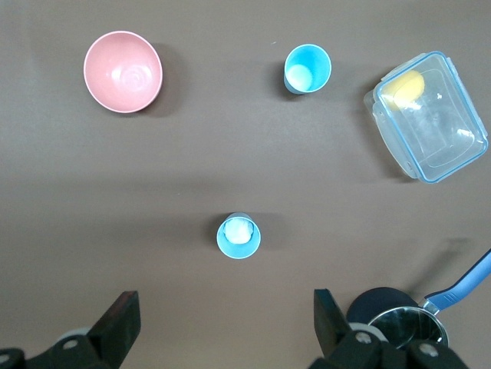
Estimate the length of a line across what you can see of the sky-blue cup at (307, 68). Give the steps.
Real span ≈ 8.9 cm
Opposite edges: (307, 44), (307, 92)
Apparent span = 92 - 44 = 48 px
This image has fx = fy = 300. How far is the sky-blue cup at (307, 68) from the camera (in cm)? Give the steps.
Depth = focal length · real span / apparent span = 300 · 8.9 / 48 = 55.6 cm
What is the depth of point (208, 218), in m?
0.596
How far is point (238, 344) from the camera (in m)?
0.636
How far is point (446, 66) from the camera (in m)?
0.498
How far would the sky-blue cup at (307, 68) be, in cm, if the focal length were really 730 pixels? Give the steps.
Depth = focal length · real span / apparent span = 730 · 8.9 / 48 = 135.4 cm
